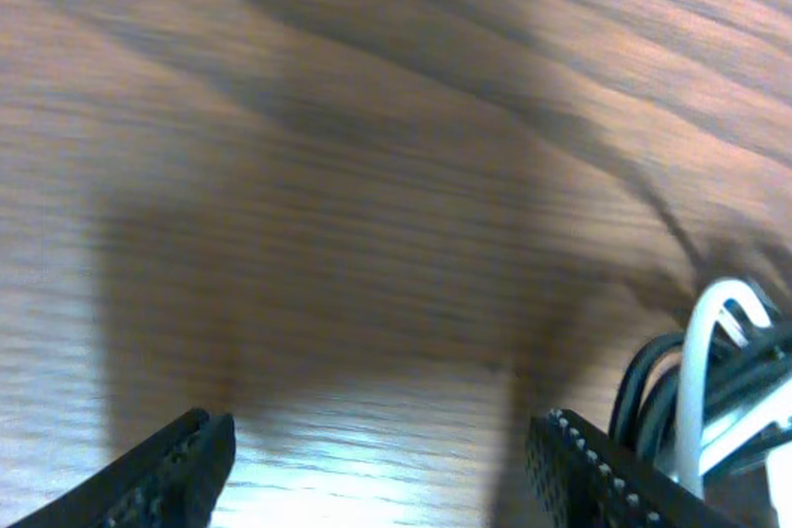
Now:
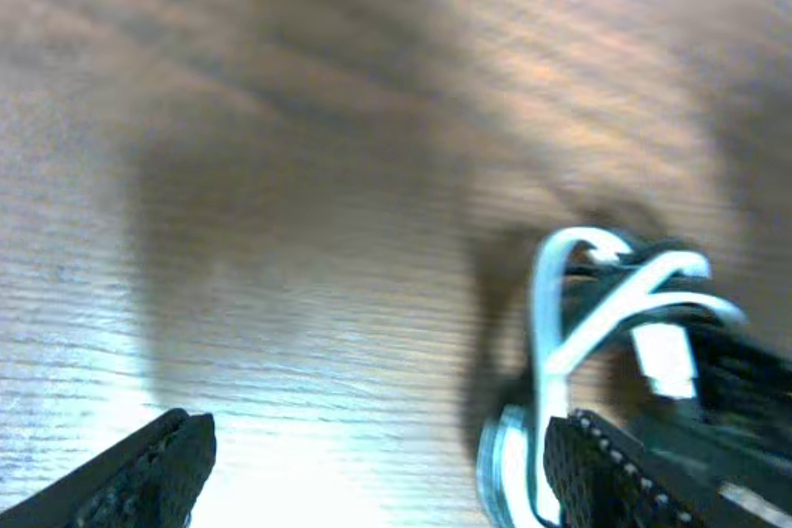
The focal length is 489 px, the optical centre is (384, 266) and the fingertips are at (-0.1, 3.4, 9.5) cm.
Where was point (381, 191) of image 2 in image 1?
[414, 231]
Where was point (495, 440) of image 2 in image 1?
out of view
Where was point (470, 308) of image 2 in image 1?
[523, 396]
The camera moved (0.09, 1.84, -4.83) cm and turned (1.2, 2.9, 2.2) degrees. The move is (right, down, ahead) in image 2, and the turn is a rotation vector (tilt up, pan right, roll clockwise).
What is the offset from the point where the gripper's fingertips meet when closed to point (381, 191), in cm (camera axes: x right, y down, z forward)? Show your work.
Match in image 1: (414, 231)
Lens distortion: small
Corrected for the turn = (414, 231) rotated by (-1.2, -2.9, -2.2) degrees = (388, 241)
Shift in y = 241 - 191 = 50 px
Pixels from centre = 241 - 266 = -25 px
Depth = (focal length * move down - pixels from centre * move ahead) / shift = (489 * 1.84 - (-25) * (-4.83)) / 50 = (899.76 - 120.75) / 50 = 779.01 / 50 = 15.6 cm
Right of the camera = (x - centre x) * depth / focal length = (381 - 384) * 15.6 / 489 = -0.1 cm
Down from the camera = (y - centre y) * depth / focal length = (191 - 266) * 15.6 / 489 = -2.4 cm
Offset = (right, down, depth) - fingertips = (-0.1, -2.4, 15.6) - (-0.1, 3.4, 9.5) = (0.0, -5.8, 6.1) cm
Would the fingertips close on that exact spot? no
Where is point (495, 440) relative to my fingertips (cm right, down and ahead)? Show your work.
Match in image 1: out of view, so can't triangulate
Depth by eye ~ 16.3 cm
Right of the camera = (x - centre x) * depth / focal length = (495 - 384) * 16.3 / 489 = 3.7 cm
Down from the camera = (y - centre y) * depth / focal length = (440 - 266) * 16.3 / 489 = 5.8 cm
Offset = (right, down, depth) - fingertips = (3.7, 5.8, 16.3) - (-0.1, 3.4, 9.5) = (3.8, 2.4, 6.8) cm
Would the fingertips close on that exact spot? no
